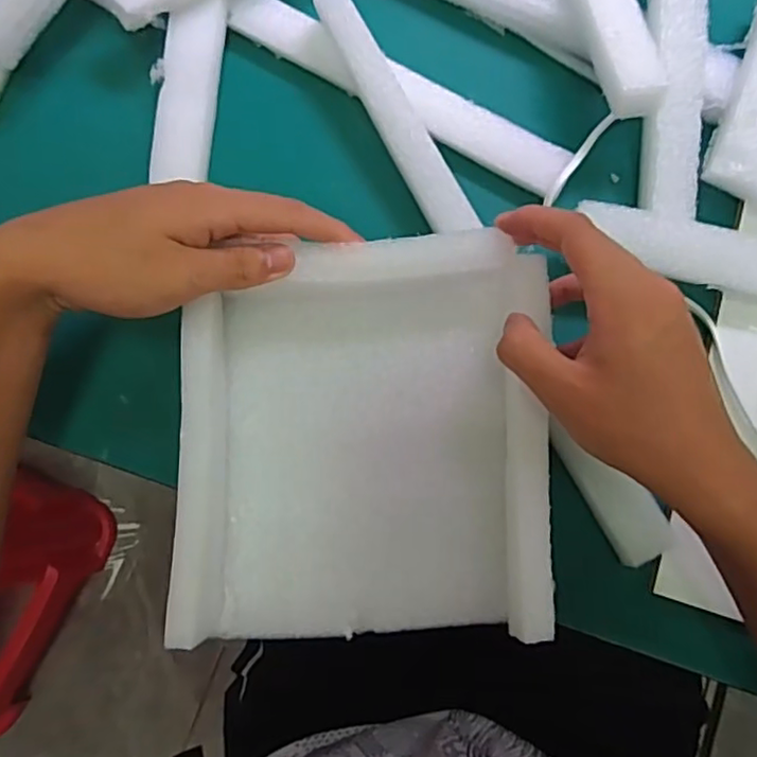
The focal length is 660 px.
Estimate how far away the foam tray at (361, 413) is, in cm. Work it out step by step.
Edges: (350, 243), (347, 638)
True size ≈ 20.1 cm
Size in pixels = sqrt((350 - 347)^2 + (638 - 243)^2) = 395 px
Distance = focal length * true size / size in pixels = 660 * 20.1 / 395 = 33.6 cm
